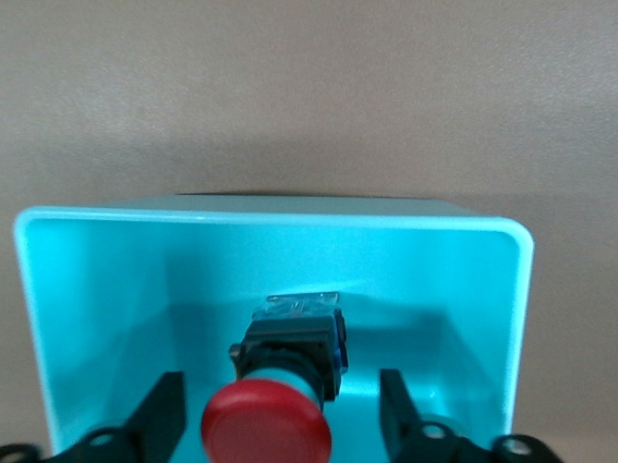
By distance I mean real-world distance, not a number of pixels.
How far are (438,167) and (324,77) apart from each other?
5.8 cm

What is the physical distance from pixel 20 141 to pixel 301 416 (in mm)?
178

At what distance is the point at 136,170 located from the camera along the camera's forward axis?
18.7 cm

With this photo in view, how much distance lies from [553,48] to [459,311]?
0.337ft

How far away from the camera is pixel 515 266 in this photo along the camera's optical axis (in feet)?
0.35

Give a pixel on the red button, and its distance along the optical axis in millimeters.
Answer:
(268, 431), 114 millimeters

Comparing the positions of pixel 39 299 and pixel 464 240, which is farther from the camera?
pixel 464 240

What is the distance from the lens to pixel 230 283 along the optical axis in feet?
0.63

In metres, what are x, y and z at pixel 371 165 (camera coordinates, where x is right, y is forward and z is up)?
(0.025, 0.171, 0.027)

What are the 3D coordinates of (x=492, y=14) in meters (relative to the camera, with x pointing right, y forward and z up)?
(0.067, 0.152, 0.079)

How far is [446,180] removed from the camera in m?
0.17

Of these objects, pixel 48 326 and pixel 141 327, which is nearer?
pixel 48 326

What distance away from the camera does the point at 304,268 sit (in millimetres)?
185

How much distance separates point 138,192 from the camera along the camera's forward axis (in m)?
0.19

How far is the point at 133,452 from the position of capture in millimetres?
107

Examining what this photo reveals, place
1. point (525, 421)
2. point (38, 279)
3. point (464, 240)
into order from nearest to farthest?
point (38, 279) → point (464, 240) → point (525, 421)

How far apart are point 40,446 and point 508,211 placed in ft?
0.89

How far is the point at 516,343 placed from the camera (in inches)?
4.32
